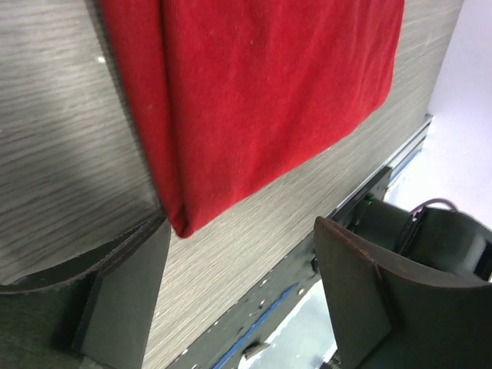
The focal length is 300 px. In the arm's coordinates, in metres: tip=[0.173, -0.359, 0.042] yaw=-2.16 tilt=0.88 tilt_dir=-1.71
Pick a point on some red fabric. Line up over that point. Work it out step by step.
Red fabric: pixel (243, 88)
Going straight down, the gripper lands at: (217, 210)
Gap right in the picture ~ 0.019 m
Gap up in the picture ~ 0.060 m
Picture right, in the arm's axes = (cos(yaw), sin(yaw)) = (cos(-2.16), sin(-2.16)) = (-0.556, -0.831)
Picture up, in the arm's axes = (-sin(yaw), cos(yaw)) = (0.831, -0.556)
Move = gap right * picture right + gap up * picture up = 0.019 * (-0.556, -0.831) + 0.060 * (0.831, -0.556) = (0.039, -0.049) m
Goal = tip + move = (0.173, -0.359) + (0.039, -0.049) = (0.212, -0.408) m
Distance to move = sqrt(0.039**2 + (-0.049)**2) = 0.063 m
Lined up already (within 0.02 m)? 0.063 >= 0.02, so no
